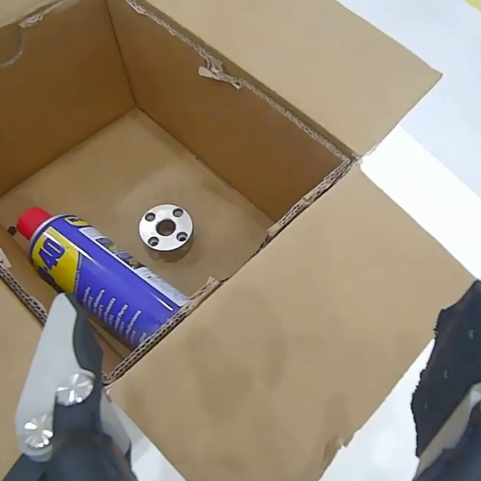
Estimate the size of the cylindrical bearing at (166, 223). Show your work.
Real size ≈ 6.2 cm
Edge pixels: (166, 203), (166, 259)
Apparent size = 259 − 203 = 56 px
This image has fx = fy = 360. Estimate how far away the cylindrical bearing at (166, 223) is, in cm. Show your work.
Distance = focal length × real size ÷ apparent size = 360 × 6.2 ÷ 56 = 39.9 cm
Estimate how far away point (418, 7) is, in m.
1.720
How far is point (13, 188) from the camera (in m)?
0.406
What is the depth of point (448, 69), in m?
1.574
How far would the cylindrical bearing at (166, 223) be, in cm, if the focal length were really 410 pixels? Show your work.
Distance = focal length × real size ÷ apparent size = 410 × 6.2 ÷ 56 = 45.4 cm
